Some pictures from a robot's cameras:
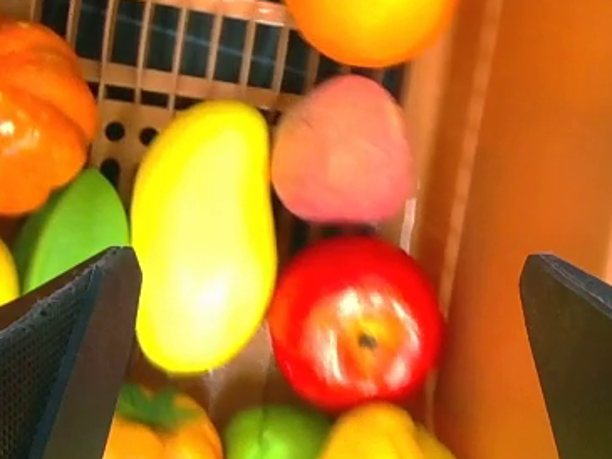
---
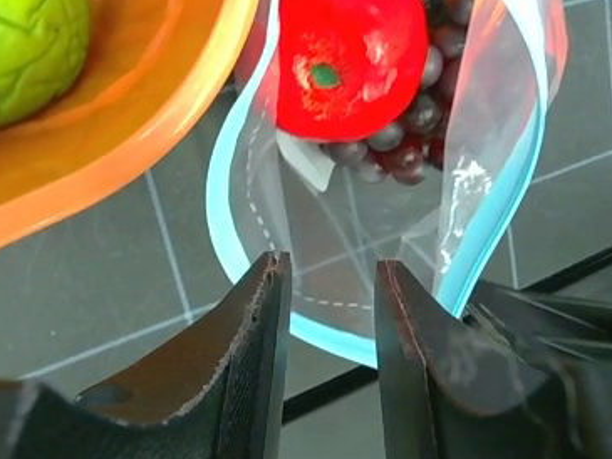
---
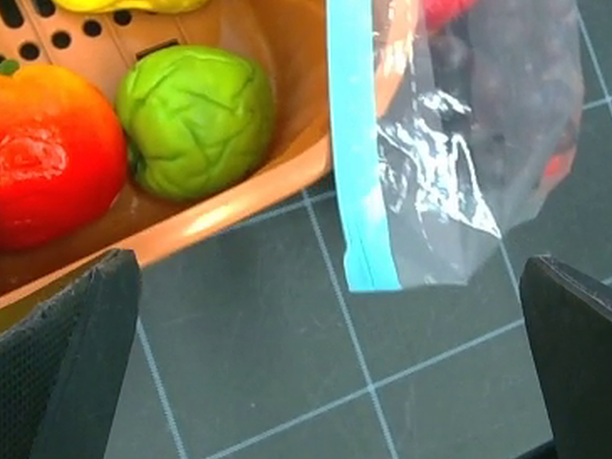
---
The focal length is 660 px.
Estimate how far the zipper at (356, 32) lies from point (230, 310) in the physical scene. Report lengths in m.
0.198

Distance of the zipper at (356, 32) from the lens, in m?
0.191

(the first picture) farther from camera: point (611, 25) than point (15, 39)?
no

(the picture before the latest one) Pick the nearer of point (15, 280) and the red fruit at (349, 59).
red fruit at (349, 59)

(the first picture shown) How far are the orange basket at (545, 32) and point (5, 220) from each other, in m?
0.232

